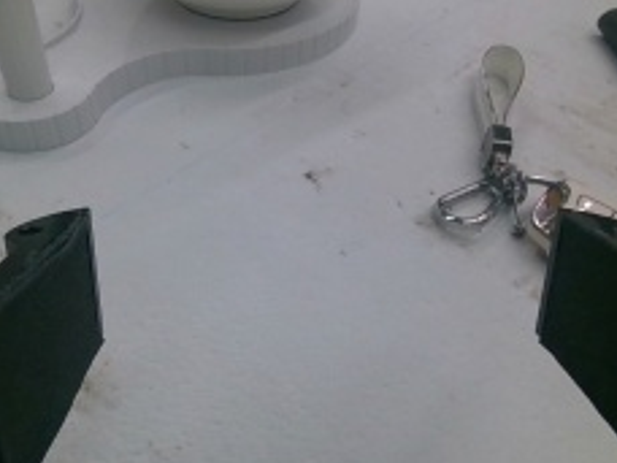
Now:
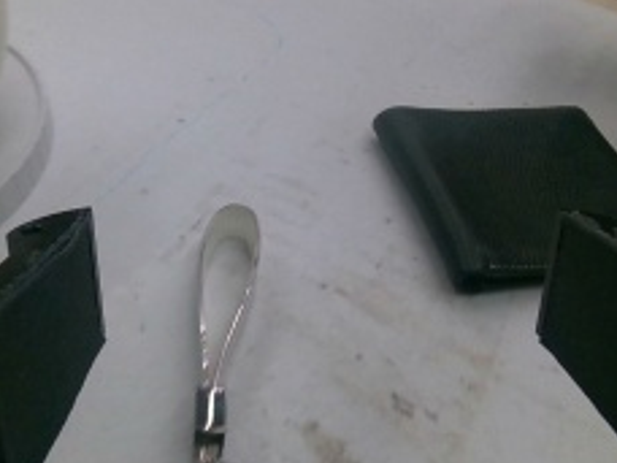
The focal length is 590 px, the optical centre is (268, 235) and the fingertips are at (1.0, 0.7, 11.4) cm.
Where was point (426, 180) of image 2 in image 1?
out of view
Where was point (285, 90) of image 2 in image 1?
[523, 0]
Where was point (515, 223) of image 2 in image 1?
out of view
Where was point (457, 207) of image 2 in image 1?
out of view
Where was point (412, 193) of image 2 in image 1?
out of view
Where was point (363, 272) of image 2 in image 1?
[592, 105]
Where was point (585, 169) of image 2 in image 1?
out of view
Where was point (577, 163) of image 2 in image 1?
out of view
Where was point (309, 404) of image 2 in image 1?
[557, 162]
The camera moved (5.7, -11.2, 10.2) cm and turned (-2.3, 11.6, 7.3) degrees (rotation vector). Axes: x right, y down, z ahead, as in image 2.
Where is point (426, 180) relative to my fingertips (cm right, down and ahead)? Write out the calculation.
Same point in image 1: out of view, so can't triangulate
Estimated depth ~ 24.5 cm
Right of the camera = (x - centre x) * depth / focal length = (426 - 268) * 24.5 / 590 = 6.6 cm
Down from the camera = (y - centre y) * depth / focal length = (180 - 235) * 24.5 / 590 = -2.3 cm
From the fingertips = (right, down, depth) - fingertips = (6.6, -2.3, 24.5) - (1.0, 0.7, 11.4) = (5.6, -3.0, 13.1) cm
Between the fingers? no
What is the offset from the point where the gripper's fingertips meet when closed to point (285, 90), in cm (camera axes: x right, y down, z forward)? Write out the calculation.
Same point in image 1: (523, 0)
Lens distortion: small
Corrected for the turn = (523, 0) rotated by (2.3, -11.6, -7.3) degrees = (363, -35)
Disparity in y = -35 - 90 = -125 px
Pixels from centre = -35 - 235 = -270 px
Depth = (focal length * move down - pixels from centre * move ahead) / disparity = (590 * (-11.2) - (-270) * 10.2) / (-125) = (-6608 - (-2754)) / (-125) = -3854 / (-125) = 30.8 cm
Right of the camera = (x - centre x) * depth / focal length = (285 - 268) * 30.8 / 590 = 0.9 cm
Down from the camera = (y - centre y) * depth / focal length = (90 - 235) * 30.8 / 590 = -7.6 cm
From the fingertips = (right, down, depth) - fingertips = (0.9, -7.6, 30.8) - (1.0, 0.7, 11.4) = (-0.1, -8.3, 19.4) cm
Between the fingers? no
